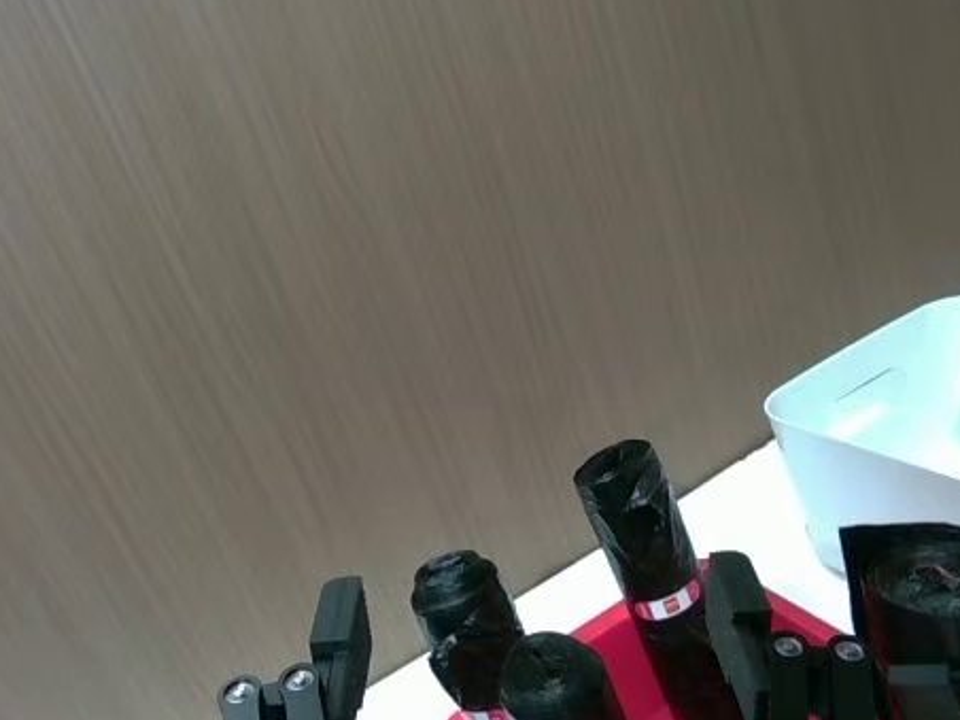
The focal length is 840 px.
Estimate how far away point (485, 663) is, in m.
0.362
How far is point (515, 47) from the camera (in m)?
0.559
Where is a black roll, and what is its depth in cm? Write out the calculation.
Position in the image: (557, 695)
Endpoints: (501, 700), (613, 698)
Apparent size = √((613 - 501)² + (700 - 698)²) = 112 px
Physical size ≈ 4.0 cm
Depth = focal length × physical size / apparent size = 840 × 4.0 / 112 = 30.0 cm
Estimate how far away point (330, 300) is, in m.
0.527
